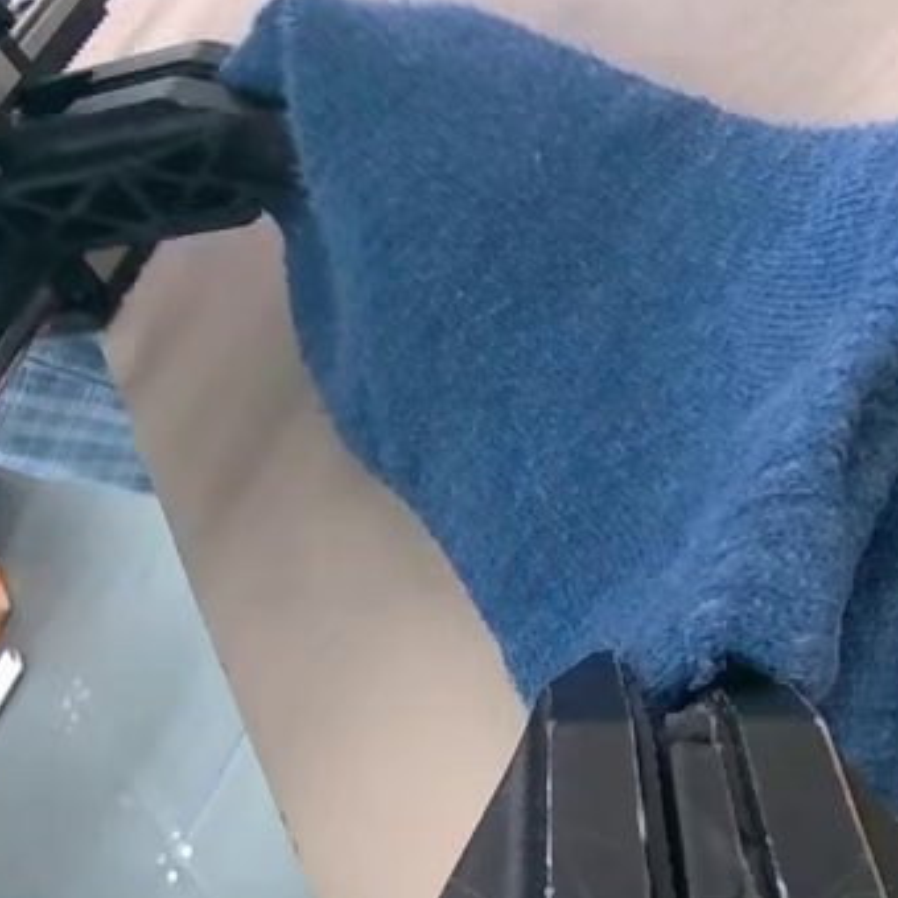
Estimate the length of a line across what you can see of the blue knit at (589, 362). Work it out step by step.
Real size ≈ 9.0 cm
Opposite edges: (512, 678), (657, 88)
Size in the image = √((657 - 512)² + (678 - 88)²) = 608 px
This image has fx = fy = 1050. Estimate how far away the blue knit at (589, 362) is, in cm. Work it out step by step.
Depth = focal length × real size / size in the image = 1050 × 9.0 / 608 = 15.5 cm
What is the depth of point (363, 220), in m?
0.161
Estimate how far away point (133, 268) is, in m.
0.229
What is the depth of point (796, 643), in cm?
9.1
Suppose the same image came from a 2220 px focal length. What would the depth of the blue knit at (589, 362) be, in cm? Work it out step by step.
Depth = focal length × real size / size in the image = 2220 × 9.0 / 608 = 32.9 cm
